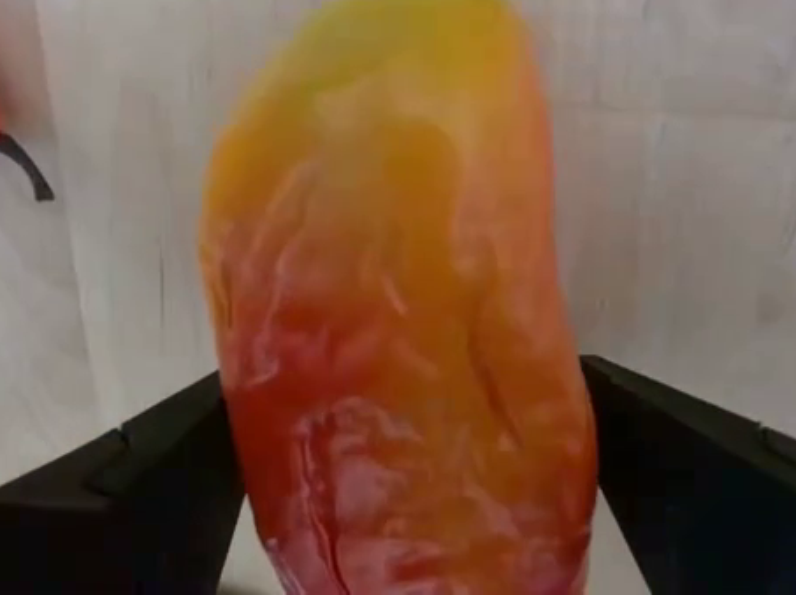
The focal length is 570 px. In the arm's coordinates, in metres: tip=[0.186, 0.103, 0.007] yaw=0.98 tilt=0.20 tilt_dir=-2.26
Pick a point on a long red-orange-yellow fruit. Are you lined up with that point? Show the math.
Long red-orange-yellow fruit: at (392, 297)
Where the gripper would land: (412, 379)
Offset right in the picture ≈ 0.000 m
Offset up in the picture ≈ 0.028 m
Picture right, in the arm's axes = (cos(yaw), sin(yaw)) = (cos(0.98), sin(0.98)) = (0.557, 0.830)
Picture up, in the arm's axes = (-sin(yaw), cos(yaw)) = (-0.830, 0.557)
Move = offset right × picture right + offset up × picture up = 0.000 × (0.557, 0.830) + 0.028 × (-0.830, 0.557) = (-0.023, 0.016) m
Goal = tip + move = (0.186, 0.103) + (-0.023, 0.016) = (0.163, 0.119) m
Distance to move = √((-0.023)² + 0.016²) = 0.028 m
Lined up (within 0.02 m)? 0.028 ≥ 0.02, so no
